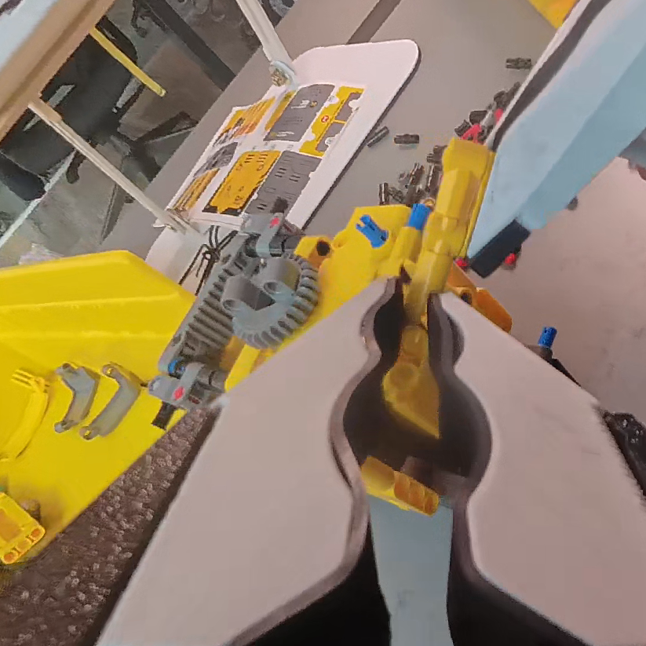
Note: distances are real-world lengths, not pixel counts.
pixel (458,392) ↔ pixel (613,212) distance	18.5 cm
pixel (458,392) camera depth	10.2 cm
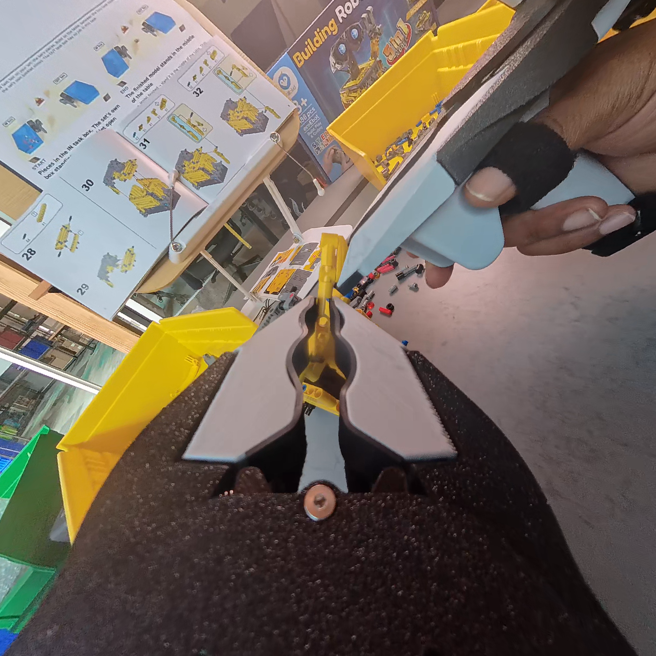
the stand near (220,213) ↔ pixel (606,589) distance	42.4 cm
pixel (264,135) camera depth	36.2 cm
